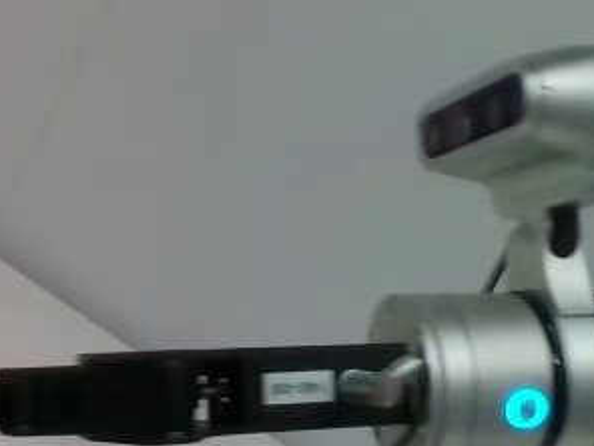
**Is the spot at (422, 81) less than 50 cm from the camera?
A) No B) Yes**
A

**whether the spot at (7, 406) is farther from the viewer than the spot at (79, 306)
A) No B) Yes**
A

**Need depth of the spot at (205, 157) from the camera.
A) 95.3 cm B) 186.4 cm**
A

**From where this photo was taken, how far away is the spot at (271, 167)?
A) 93.0 cm B) 179.9 cm**
A

**What is the depth value of the spot at (336, 244)?
A) 328.3 cm B) 172.1 cm C) 626.3 cm D) 90.2 cm**
D

**Give me the depth of the spot at (241, 266).
A) 61.1 cm B) 93.0 cm C) 26.4 cm D) 40.2 cm**
B

